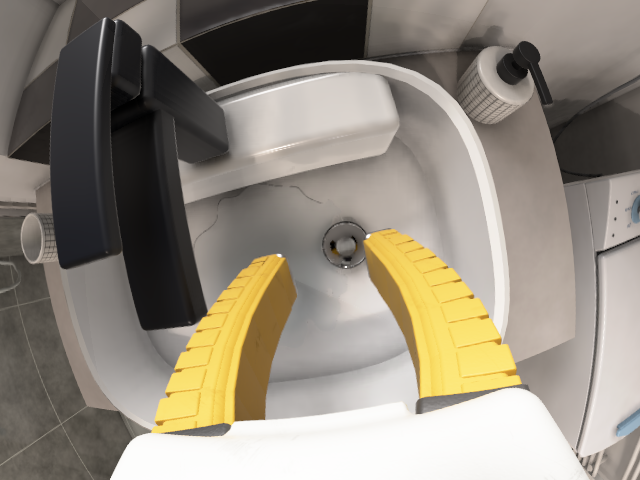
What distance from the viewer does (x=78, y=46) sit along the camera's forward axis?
0.285ft

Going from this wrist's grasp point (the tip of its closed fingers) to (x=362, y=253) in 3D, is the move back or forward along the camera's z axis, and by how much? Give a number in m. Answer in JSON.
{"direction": "forward", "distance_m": 0.166}

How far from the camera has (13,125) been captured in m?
0.263

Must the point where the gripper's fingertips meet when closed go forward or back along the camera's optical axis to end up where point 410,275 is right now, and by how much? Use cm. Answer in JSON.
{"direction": "back", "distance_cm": 5.9}

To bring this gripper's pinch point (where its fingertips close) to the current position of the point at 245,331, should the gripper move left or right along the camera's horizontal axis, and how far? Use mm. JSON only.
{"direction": "left", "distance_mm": 32}

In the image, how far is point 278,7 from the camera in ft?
0.736

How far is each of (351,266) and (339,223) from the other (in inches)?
1.98

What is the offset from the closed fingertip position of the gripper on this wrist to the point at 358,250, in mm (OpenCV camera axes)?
(38, -4, 166)

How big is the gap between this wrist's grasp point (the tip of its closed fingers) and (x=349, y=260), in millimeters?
170

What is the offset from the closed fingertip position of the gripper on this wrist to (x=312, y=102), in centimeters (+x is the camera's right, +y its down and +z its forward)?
(-1.1, -12.9, 6.3)

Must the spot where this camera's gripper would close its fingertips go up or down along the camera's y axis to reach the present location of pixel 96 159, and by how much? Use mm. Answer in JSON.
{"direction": "up", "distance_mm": 46}

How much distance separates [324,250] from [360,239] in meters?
0.042

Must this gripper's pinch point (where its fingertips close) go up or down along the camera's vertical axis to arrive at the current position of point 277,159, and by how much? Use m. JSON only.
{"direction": "up", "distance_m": 0.085}

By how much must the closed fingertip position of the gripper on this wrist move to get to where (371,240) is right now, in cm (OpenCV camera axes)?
(2.2, -1.5, -1.4)

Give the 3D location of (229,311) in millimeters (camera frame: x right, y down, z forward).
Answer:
(-36, 28, 114)

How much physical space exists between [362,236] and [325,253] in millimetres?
46

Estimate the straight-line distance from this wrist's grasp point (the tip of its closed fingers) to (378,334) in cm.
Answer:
21.3

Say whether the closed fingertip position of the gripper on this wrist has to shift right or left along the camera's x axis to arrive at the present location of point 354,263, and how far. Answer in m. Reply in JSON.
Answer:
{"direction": "right", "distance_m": 0.034}

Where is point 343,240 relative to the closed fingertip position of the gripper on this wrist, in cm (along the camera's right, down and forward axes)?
(2.0, -1.5, 14.6)

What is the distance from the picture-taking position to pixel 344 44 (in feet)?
1.015
